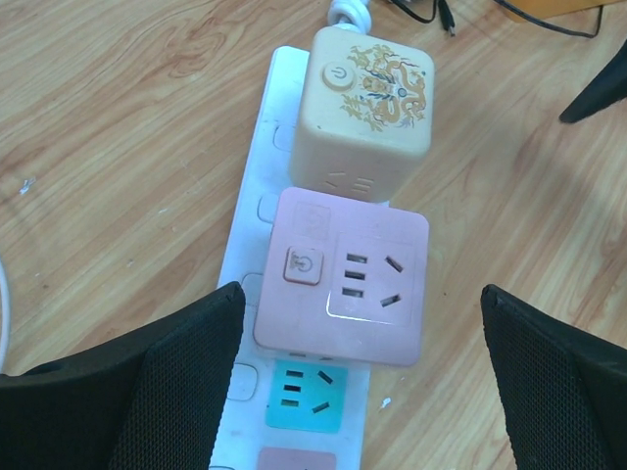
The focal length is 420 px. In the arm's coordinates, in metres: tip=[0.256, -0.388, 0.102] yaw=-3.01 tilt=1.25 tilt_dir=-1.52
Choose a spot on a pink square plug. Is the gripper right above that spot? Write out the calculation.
Pink square plug: pixel (371, 255)
Going straight down, the gripper lands at: (360, 292)
Error right in the picture: about 0.004 m
Error up in the picture: about 0.015 m
Picture right, in the arm's axes = (cos(yaw), sin(yaw)) = (cos(-3.01), sin(-3.01)) = (-0.991, -0.131)
Picture up, in the arm's axes = (-sin(yaw), cos(yaw)) = (0.131, -0.991)
Move = error right * picture right + error up * picture up = 0.004 * (-0.991, -0.131) + 0.015 * (0.131, -0.991) = (-0.002, -0.015) m
New position = tip + move = (0.256, -0.388) + (-0.002, -0.015) = (0.254, -0.403) m
Distance to move = sqrt((-0.002)^2 + (-0.015)^2) = 0.015 m
Lined up (within 0.02 m)? 0.015 < 0.02, so yes
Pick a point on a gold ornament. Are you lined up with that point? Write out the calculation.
Gold ornament: pixel (361, 108)
Going straight down, the gripper lands at: (360, 292)
Error right in the picture: about -0.002 m
Error up in the picture: about 0.076 m
Picture right, in the arm's axes = (cos(yaw), sin(yaw)) = (cos(-3.01), sin(-3.01)) = (-0.991, -0.131)
Picture up, in the arm's axes = (-sin(yaw), cos(yaw)) = (0.131, -0.991)
Move = error right * picture right + error up * picture up = -0.002 * (-0.991, -0.131) + 0.076 * (0.131, -0.991) = (0.012, -0.075) m
New position = tip + move = (0.256, -0.388) + (0.012, -0.075) = (0.268, -0.463) m
Distance to move = sqrt(0.012^2 + (-0.075)^2) = 0.076 m
Lined up (within 0.02 m)? 0.076 >= 0.02, so no
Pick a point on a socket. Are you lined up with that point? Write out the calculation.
Socket: pixel (249, 245)
Going straight down, the gripper lands at: (360, 292)
Error right in the picture: about -0.043 m
Error up in the picture: about 0.034 m
Picture right, in the arm's axes = (cos(yaw), sin(yaw)) = (cos(-3.01), sin(-3.01)) = (-0.991, -0.131)
Picture up, in the arm's axes = (-sin(yaw), cos(yaw)) = (0.131, -0.991)
Move = error right * picture right + error up * picture up = -0.043 * (-0.991, -0.131) + 0.034 * (0.131, -0.991) = (0.047, -0.028) m
New position = tip + move = (0.256, -0.388) + (0.047, -0.028) = (0.303, -0.416) m
Distance to move = sqrt(0.047^2 + (-0.028)^2) = 0.055 m
Lined up (within 0.02 m)? 0.055 >= 0.02, so no
